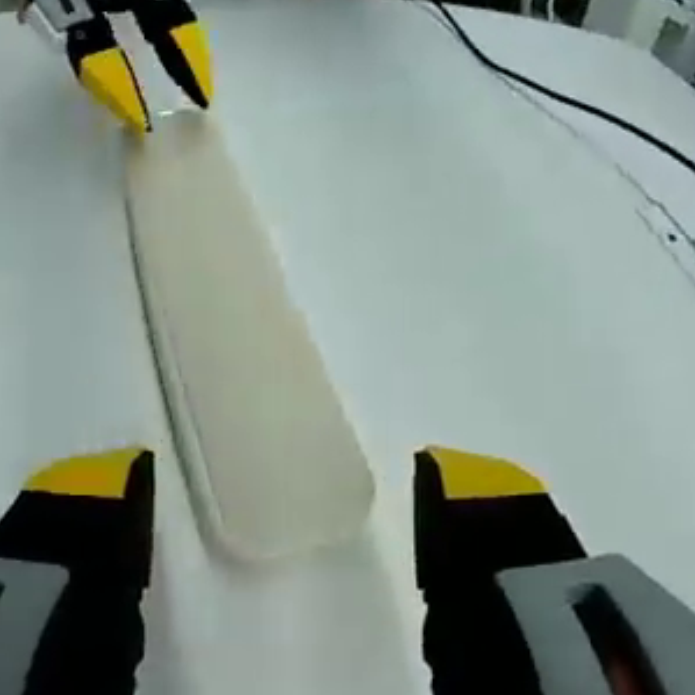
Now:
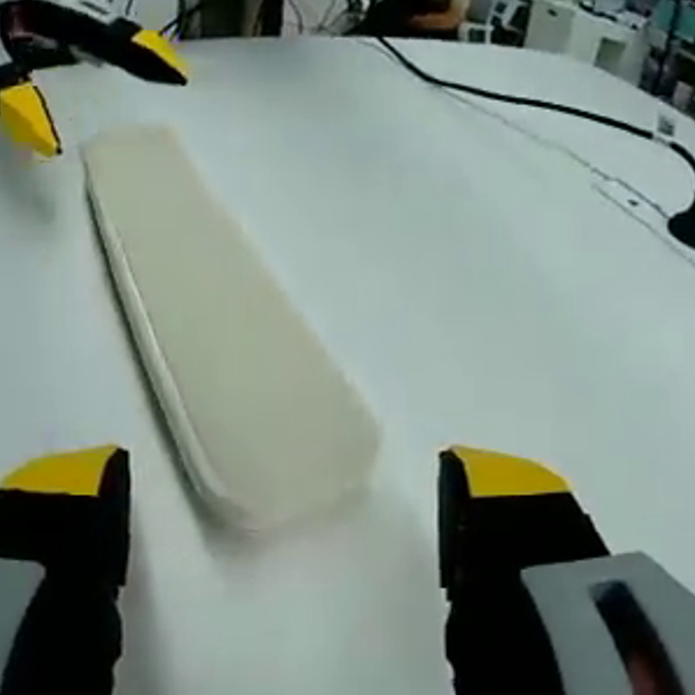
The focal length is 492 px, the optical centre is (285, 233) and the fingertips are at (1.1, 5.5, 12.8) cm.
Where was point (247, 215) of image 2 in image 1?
[284, 214]
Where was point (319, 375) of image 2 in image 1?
[321, 415]
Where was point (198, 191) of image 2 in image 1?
[236, 195]
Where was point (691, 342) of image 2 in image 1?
out of view
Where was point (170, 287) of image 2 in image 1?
[190, 303]
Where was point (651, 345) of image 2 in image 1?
[656, 405]
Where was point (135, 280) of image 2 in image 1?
[158, 293]
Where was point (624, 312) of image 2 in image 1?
[637, 366]
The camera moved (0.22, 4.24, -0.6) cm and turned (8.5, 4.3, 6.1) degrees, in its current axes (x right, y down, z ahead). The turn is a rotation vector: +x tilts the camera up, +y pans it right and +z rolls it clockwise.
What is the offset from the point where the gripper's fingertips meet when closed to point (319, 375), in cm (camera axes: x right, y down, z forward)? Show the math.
Same point in image 1: (321, 415)
Lens distortion: too large to triangulate
Estimated depth ~ 14.1 cm
Right of the camera = (x - centre x) * depth / focal length = (319 - 285) * 14.1 / 492 = 1.0 cm
Down from the camera = (y - centre y) * depth / focal length = (375 - 233) * 14.1 / 492 = 4.1 cm
From the fingertips = (right, down, depth) - fingertips = (1.0, 4.1, 14.1) - (1.1, 5.5, 12.8) = (-0.1, -1.4, 1.3) cm
Between the fingers? maybe
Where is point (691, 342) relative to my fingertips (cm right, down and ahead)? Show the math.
Same point in image 1: out of view, so can't triangulate
Estimated depth ~ 20.4 cm
Right of the camera ~ 23.2 cm
Down from the camera ~ 6.2 cm
From the fingertips = (right, down, depth) - fingertips = (23.2, 6.2, 20.4) - (1.1, 5.5, 12.8) = (22.1, 0.7, 7.6) cm
Between the fingers? no
